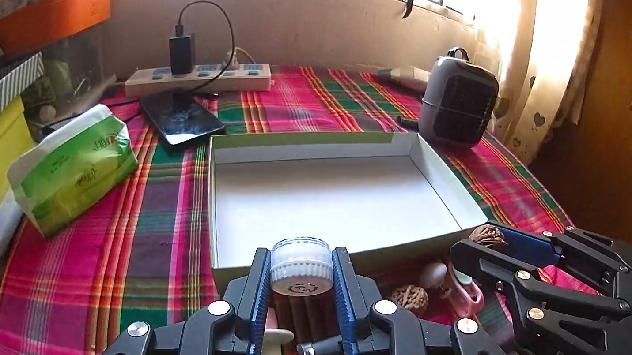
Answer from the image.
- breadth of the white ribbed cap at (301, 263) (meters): 0.025
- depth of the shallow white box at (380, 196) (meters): 0.267
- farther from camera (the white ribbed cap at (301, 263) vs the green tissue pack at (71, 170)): green tissue pack
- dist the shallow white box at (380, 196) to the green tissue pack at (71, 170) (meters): 0.306
